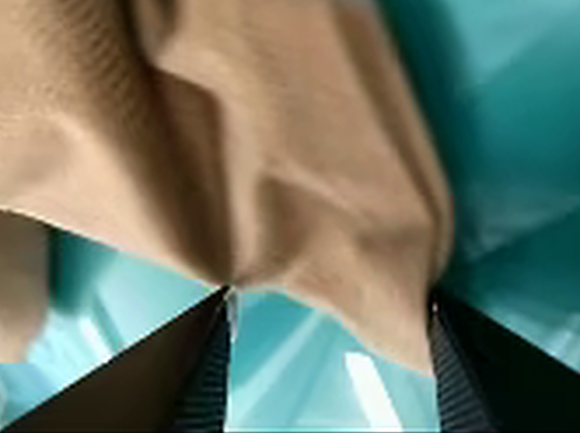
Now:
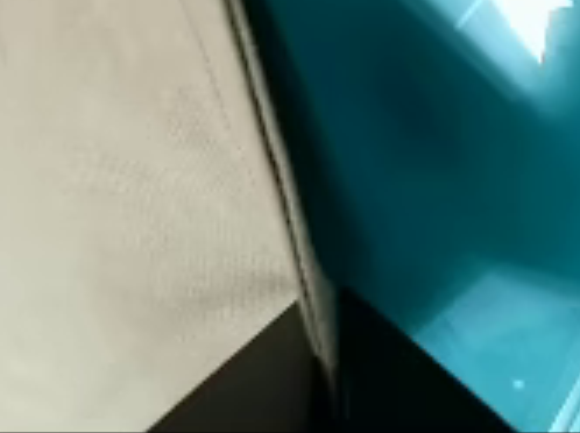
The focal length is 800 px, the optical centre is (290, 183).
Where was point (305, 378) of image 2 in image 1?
on the gripper
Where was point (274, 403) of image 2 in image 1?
on the gripper
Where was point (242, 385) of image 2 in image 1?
on the gripper
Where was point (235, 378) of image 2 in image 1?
on the gripper
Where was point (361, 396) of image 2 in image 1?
on the gripper
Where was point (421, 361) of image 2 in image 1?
on the gripper
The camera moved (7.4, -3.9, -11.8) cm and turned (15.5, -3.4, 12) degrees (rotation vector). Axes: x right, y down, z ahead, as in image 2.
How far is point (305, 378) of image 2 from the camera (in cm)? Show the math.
Match in image 1: it moves with the camera, so can't triangulate
Estimated depth ≈ 12.4 cm
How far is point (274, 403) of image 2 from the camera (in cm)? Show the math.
Match in image 1: it moves with the camera, so can't triangulate
Estimated depth ≈ 11.2 cm
